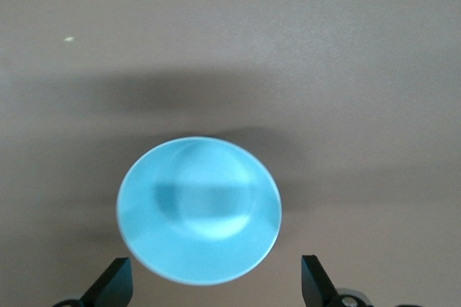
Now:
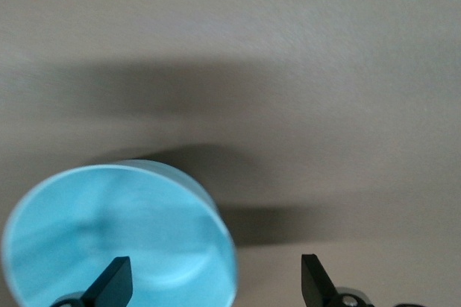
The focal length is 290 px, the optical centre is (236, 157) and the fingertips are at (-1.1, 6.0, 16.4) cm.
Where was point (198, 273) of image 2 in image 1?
[244, 227]
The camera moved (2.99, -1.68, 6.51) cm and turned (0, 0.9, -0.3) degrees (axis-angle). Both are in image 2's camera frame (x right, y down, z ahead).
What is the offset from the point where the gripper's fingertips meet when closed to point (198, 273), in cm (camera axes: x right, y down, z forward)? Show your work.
In image 1: (244, 227)
Lens distortion: small
Corrected for the turn = (244, 227) rotated by (0, -0.9, 0.3) degrees = (239, 227)
Shift in y = 227 - 273 = -46 px
Pixels from centre = 227 - 157 = 70 px
Depth = (focal length · move down - pixels from centre · move ahead) / shift = (290 · (-1.68) - 70 · 6.51) / (-46) = (-487.2 - 455.7) / (-46) = -942.9 / (-46) = 20.5 cm
Right of the camera = (x - centre x) · depth / focal length = (198 - 236) · 20.5 / 290 = -2.7 cm
Down from the camera = (y - centre y) · depth / focal length = (273 - 157) · 20.5 / 290 = 8.2 cm
Offset = (right, down, depth) - fingertips = (-2.7, 8.2, 20.5) - (-1.1, 6.0, 16.4) = (-1.6, 2.2, 4.1) cm
Between the fingers? no
